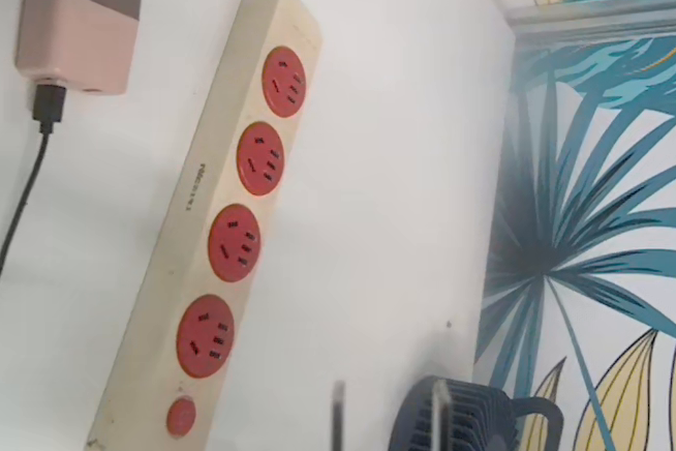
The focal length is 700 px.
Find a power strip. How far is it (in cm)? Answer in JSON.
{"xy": [159, 399], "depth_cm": 31.5}
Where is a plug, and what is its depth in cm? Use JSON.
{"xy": [84, 11], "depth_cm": 28.6}
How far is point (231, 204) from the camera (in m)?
0.356
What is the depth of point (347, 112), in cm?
50.1
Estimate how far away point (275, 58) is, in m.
0.386
